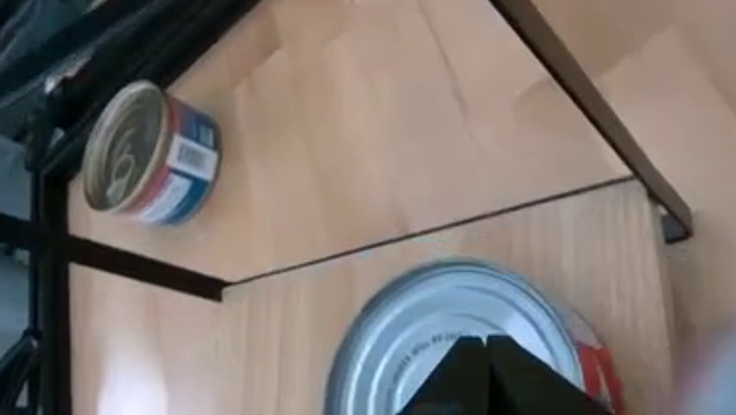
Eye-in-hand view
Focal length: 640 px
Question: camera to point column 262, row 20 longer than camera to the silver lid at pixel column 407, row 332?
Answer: Yes

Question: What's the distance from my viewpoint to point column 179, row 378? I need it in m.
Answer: About 0.375 m

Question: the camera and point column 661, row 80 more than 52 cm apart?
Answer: No

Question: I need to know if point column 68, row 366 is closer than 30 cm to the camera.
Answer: No

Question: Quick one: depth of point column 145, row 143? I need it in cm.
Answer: About 39.3 cm

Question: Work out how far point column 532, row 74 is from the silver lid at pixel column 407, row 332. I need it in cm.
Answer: About 14.4 cm

